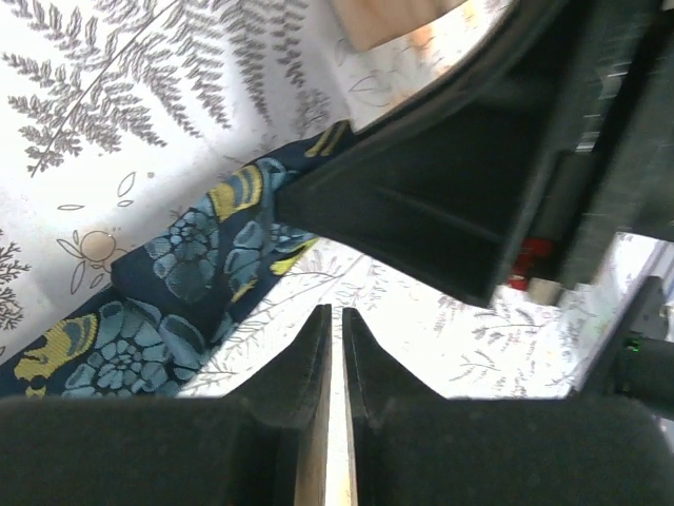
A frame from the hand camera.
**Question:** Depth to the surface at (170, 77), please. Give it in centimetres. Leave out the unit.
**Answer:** 15.7

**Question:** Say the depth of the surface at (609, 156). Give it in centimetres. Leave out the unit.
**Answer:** 11.0

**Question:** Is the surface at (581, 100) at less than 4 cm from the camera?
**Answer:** no

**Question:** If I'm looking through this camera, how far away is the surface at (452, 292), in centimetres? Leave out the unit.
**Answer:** 14.2

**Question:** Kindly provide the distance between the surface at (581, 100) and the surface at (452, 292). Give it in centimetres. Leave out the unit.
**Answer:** 6.5

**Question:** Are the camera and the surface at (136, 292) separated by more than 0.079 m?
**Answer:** yes

